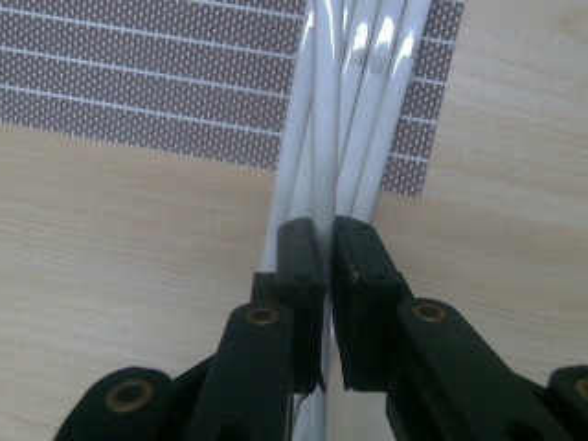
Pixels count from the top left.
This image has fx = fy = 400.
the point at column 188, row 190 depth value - 14.3 centimeters
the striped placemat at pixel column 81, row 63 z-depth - 13.8 centimeters
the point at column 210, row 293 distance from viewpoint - 14.9 centimeters
